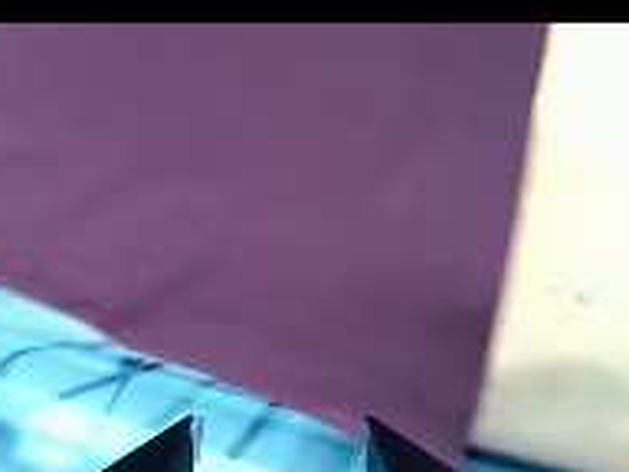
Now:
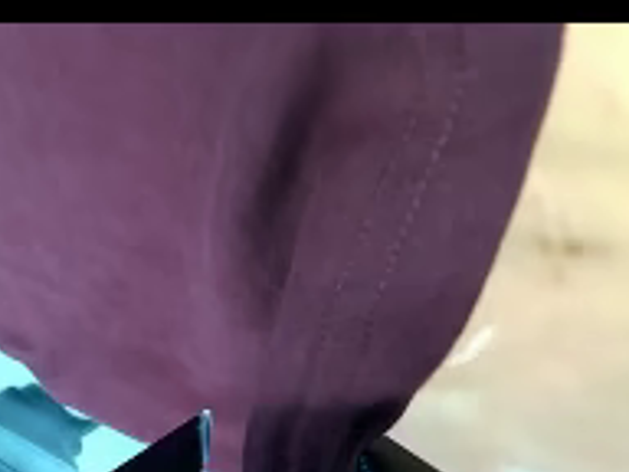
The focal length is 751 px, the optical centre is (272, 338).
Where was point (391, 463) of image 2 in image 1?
on the gripper
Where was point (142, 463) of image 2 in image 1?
on the gripper
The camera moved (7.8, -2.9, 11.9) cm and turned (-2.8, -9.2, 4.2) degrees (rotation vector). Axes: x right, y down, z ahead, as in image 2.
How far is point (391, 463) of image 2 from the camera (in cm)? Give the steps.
Same point in image 1: it moves with the camera, so can't triangulate
Depth by eye: about 16.9 cm
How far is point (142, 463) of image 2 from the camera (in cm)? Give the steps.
Same point in image 1: it moves with the camera, so can't triangulate
Depth by eye: about 16.4 cm
